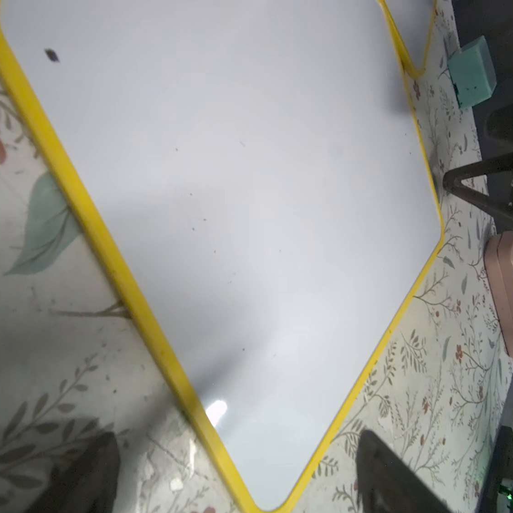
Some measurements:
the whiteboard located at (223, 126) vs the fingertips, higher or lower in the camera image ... higher
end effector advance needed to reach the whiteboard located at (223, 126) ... 8.8 cm
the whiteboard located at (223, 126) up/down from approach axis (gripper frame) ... up: 8.1 cm
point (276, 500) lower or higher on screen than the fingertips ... lower
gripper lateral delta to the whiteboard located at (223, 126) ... left: 0.5 cm
